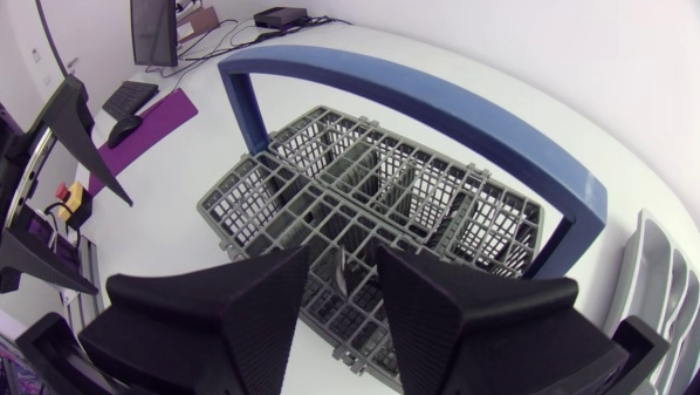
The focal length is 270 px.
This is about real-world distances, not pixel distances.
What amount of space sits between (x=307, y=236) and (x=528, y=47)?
588 millimetres

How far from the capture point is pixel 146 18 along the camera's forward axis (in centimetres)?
59.1

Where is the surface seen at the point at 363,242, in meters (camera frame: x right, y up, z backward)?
(0.008, -0.026, -0.152)

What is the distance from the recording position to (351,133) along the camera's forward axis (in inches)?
8.54

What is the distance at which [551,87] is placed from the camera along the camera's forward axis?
0.426 meters

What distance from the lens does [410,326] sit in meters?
0.070

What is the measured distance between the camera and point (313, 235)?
15.9 cm

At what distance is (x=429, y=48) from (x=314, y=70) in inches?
24.48

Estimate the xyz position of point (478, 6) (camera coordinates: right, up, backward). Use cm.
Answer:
(29.1, 42.0, -42.9)

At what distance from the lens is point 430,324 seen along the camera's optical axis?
2.18 inches

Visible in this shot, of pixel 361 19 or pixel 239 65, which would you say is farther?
pixel 361 19

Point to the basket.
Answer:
(369, 184)

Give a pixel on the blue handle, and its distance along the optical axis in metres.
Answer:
(452, 89), 0.074 metres

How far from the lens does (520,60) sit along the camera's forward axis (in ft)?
1.469

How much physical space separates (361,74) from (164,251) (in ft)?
1.178

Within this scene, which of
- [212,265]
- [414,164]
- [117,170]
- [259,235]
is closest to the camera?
[259,235]

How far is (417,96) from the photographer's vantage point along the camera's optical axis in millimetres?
74

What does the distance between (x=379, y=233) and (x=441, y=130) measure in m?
0.097

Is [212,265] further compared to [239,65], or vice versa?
[212,265]
